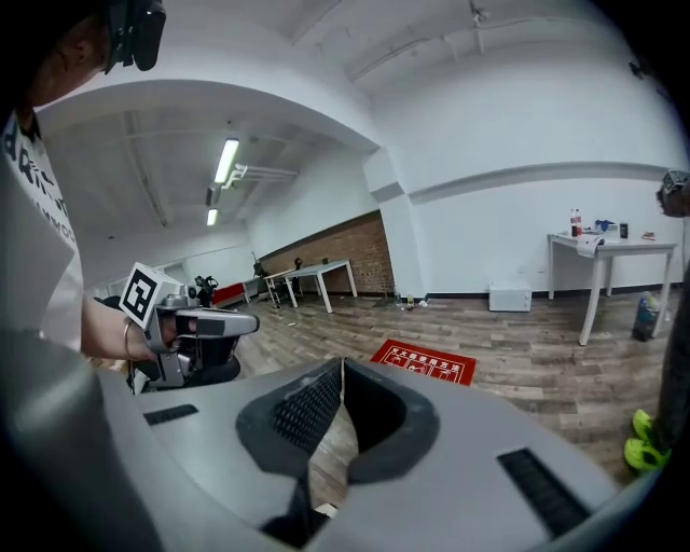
Q: Is it the case that the surface at (378, 228) lies farther from the camera than the surface at (343, 287)? Write 1 for yes and 0 for no.
A: 0
Q: The point at (424, 359) is how far from the surface at (378, 228)?
A: Around 2.21 meters.
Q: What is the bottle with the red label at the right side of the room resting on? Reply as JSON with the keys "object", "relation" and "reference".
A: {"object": "bottle with red label", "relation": "on", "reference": "white table"}
Q: Between the point at (424, 359) and the surface at (345, 188), which is nearer the lens?
A: The point at (424, 359).
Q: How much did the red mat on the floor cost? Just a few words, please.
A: Can't tell from the photo.
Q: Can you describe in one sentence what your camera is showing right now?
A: A fisheye view over a gripper's dark jaws shows a large white-walled room with a wood-look floor, a few tables, a red mat with white markings, and a person at the left wearing a device with a black-and-white marker on it.
